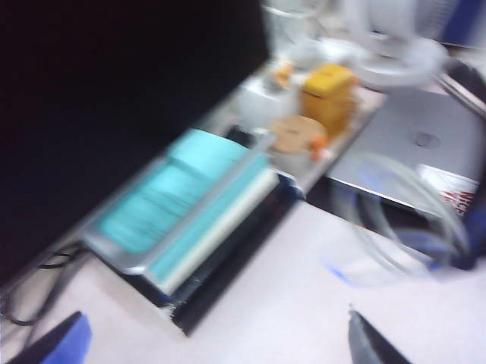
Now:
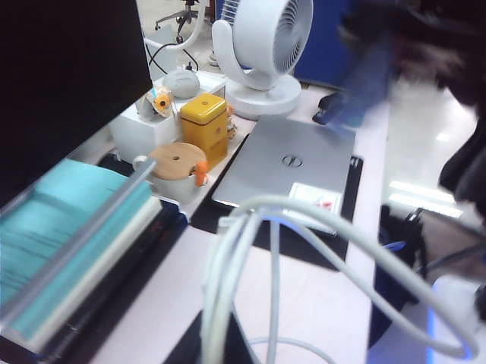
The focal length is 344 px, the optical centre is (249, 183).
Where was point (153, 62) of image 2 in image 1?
[283, 33]
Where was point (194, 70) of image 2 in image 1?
[321, 38]
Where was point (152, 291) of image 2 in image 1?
[264, 258]
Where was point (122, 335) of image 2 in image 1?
[236, 293]
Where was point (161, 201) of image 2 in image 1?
[278, 174]
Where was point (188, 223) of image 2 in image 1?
[303, 199]
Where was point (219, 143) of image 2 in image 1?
[341, 118]
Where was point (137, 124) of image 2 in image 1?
[260, 98]
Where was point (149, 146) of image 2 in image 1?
[271, 119]
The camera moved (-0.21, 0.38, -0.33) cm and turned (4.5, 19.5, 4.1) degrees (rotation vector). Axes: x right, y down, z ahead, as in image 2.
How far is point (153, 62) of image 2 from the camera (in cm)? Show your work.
Match in image 1: (283, 33)
Lens distortion: small
Without the rotation = (283, 33) rotated by (-4.5, -19.5, -4.1) degrees = (155, 63)
Parallax in x = 155 − 153 = 2 px, too small to triangulate
Depth by eye ≈ 77.0 cm
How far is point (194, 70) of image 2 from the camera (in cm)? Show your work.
Match in image 1: (321, 38)
Lens distortion: small
Without the rotation = (321, 38) rotated by (-4.5, -19.5, -4.1) degrees = (193, 70)
Parallax in x = 193 − 194 = -1 px, too small to triangulate
Depth by eye ≈ 79.5 cm
